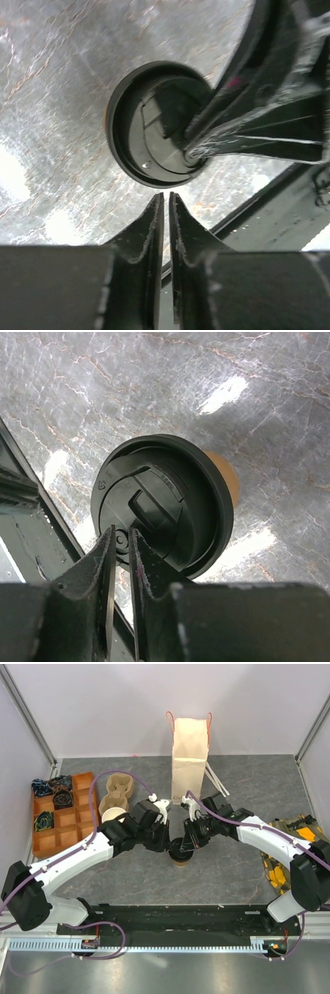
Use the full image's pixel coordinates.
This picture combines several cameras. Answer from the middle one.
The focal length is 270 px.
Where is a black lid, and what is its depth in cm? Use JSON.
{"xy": [182, 504], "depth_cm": 12.9}
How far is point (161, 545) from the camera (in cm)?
13.9
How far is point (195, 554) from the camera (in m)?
0.133
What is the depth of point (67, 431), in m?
0.310
